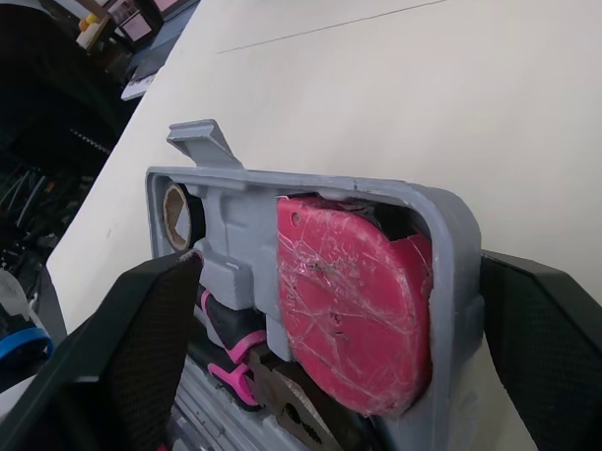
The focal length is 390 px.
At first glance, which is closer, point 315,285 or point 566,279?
point 566,279

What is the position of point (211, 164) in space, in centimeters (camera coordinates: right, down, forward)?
(-3.4, -2.3, 14.7)

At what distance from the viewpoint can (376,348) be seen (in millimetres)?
89

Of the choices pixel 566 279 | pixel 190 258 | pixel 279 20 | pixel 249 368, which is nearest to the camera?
pixel 566 279

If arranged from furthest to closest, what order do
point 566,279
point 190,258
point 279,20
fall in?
point 279,20 → point 190,258 → point 566,279

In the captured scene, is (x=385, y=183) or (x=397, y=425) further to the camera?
(x=397, y=425)

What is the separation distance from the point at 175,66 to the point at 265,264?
1.908ft

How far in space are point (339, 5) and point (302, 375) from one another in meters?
0.309

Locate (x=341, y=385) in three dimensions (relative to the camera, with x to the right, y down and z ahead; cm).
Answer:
(1.0, 4.1, 9.9)

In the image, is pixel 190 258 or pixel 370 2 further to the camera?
pixel 370 2

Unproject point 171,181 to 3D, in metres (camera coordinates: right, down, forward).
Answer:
(-0.062, -0.021, 0.185)

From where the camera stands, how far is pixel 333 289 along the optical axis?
96mm

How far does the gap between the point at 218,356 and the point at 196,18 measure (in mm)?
656

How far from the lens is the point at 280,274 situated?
11.5 centimetres

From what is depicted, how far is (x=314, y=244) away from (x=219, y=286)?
0.217 ft

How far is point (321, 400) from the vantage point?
12.3 centimetres

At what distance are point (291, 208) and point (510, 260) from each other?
55 mm

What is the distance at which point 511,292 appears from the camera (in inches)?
2.99

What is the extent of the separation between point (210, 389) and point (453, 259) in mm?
152

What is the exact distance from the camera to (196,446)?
0.602 ft

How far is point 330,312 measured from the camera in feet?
0.322

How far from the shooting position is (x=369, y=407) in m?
0.091

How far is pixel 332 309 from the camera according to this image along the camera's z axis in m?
0.098
